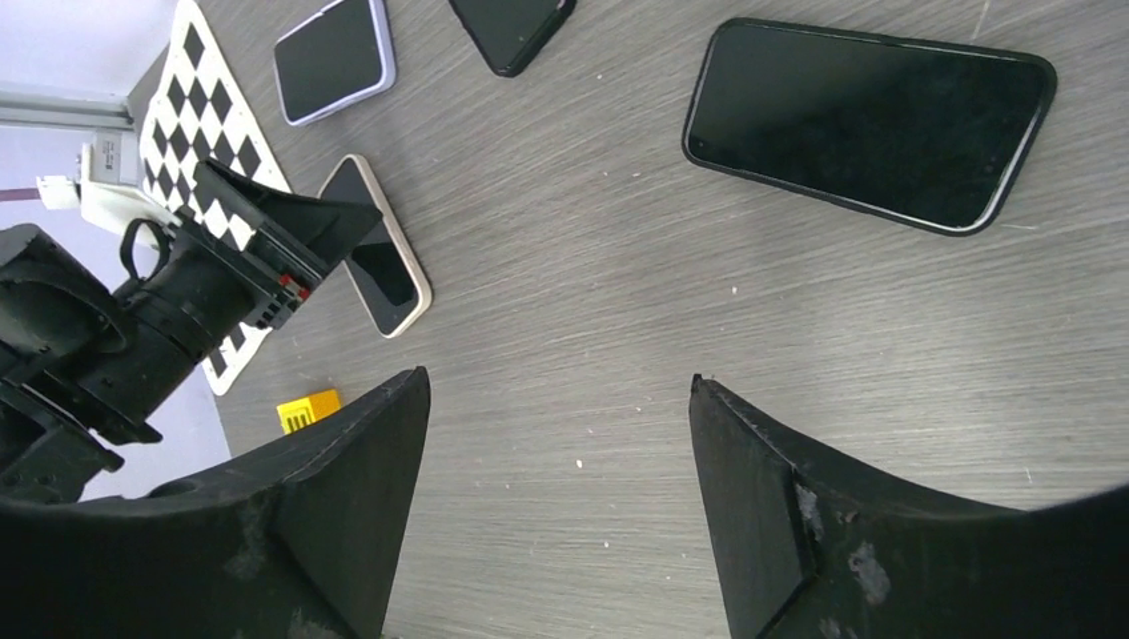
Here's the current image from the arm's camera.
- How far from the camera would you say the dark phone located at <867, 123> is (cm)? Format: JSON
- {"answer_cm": 26.6}
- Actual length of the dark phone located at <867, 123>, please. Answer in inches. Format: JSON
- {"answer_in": 6.0}
